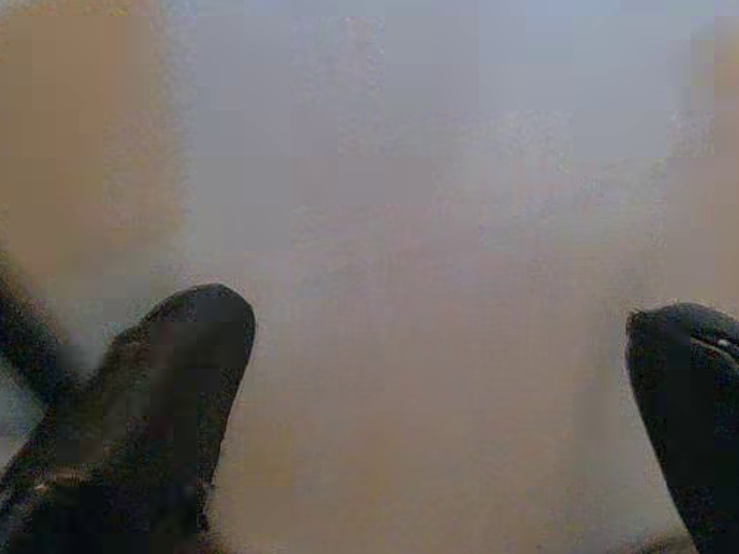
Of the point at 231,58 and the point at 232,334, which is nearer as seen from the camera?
the point at 232,334

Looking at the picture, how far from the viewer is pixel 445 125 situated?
0.906 ft

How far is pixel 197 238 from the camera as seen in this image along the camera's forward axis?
0.907ft

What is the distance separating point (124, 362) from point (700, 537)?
3.09 inches

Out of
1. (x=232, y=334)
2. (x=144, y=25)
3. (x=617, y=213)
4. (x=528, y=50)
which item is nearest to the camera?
(x=232, y=334)

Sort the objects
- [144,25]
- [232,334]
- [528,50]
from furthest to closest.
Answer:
[528,50] > [144,25] > [232,334]

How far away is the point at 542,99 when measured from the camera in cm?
28.0

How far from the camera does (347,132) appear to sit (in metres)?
0.266

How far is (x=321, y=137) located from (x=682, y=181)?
20.7 centimetres

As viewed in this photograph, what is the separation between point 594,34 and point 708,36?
0.061 m

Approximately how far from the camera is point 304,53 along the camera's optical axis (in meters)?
0.241

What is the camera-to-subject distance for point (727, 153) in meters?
0.324

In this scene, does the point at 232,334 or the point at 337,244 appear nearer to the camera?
the point at 232,334

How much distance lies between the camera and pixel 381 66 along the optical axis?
9.94 inches

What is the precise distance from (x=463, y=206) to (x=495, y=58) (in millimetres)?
75

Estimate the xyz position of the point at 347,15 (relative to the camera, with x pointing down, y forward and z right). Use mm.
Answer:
(-103, 236, -9)

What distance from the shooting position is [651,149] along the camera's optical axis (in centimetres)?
31.1

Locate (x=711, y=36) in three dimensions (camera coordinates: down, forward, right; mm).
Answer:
(-115, 277, 163)

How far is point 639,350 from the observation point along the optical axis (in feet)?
0.316

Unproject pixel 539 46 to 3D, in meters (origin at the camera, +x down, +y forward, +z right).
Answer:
(-0.103, 0.263, 0.076)

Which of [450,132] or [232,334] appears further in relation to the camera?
[450,132]

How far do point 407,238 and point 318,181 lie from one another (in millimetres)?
59

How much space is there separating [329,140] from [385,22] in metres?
0.055
